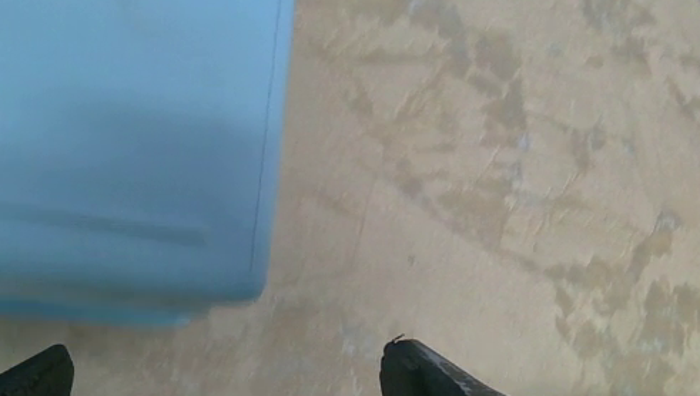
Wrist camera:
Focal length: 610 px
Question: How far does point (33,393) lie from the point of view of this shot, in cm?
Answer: 11.0 cm.

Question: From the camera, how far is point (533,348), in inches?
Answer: 11.5 in.

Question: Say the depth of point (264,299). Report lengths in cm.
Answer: 22.2 cm.

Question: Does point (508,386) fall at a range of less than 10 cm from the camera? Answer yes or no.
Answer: No.

